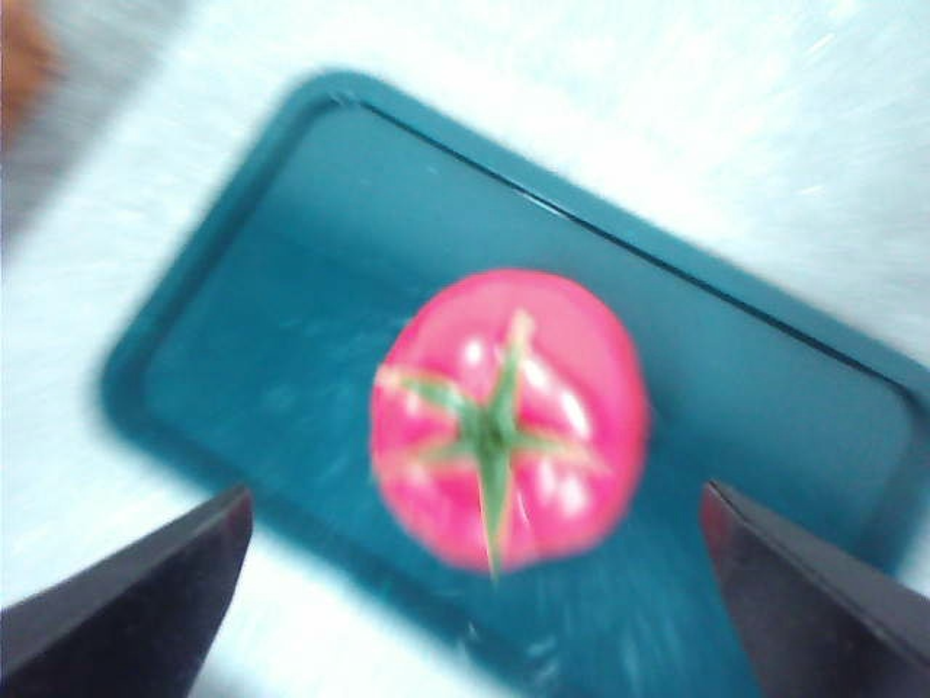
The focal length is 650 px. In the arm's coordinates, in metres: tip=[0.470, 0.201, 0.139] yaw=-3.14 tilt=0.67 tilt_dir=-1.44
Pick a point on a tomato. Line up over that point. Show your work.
Tomato: at (504, 419)
Spot straight below the gripper: (493, 512)
Gap right in the image: about 0.003 m
Gap up in the image: about 0.021 m
Image right, in the arm's axes = (cos(yaw), sin(yaw)) = (cos(-3.14), sin(-3.14)) = (-1.000, -0.002)
Image up, in the arm's axes = (-sin(yaw), cos(yaw)) = (0.002, -1.000)
Move = gap right * image right + gap up * image up = 0.003 * (-1.000, -0.002) + 0.021 * (0.002, -1.000) = (-0.003, -0.021) m
Goal = tip + move = (0.470, 0.201) + (-0.003, -0.021) = (0.467, 0.180) m
Length of the move = sqrt((-0.003)^2 + (-0.021)^2) = 0.021 m
Already lined up (within 0.02 m)? 0.021 >= 0.02, so no
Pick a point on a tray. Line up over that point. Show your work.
Tray: at (262, 290)
Spot straight below the gripper: (493, 512)
Gap right in the image: about -0.087 m
Gap up in the image: about 0.079 m
Image right, in the arm's axes = (cos(yaw), sin(yaw)) = (cos(-3.14), sin(-3.14)) = (-1.000, -0.002)
Image up, in the arm's axes = (-sin(yaw), cos(yaw)) = (0.002, -1.000)
Move = gap right * image right + gap up * image up = -0.087 * (-1.000, -0.002) + 0.079 * (0.002, -1.000) = (0.087, -0.079) m
Goal = tip + move = (0.470, 0.201) + (0.087, -0.079) = (0.557, 0.122) m
Length of the move = sqrt(0.087^2 + (-0.079)^2) = 0.118 m
Already lined up (within 0.02 m)? 0.118 >= 0.02, so no
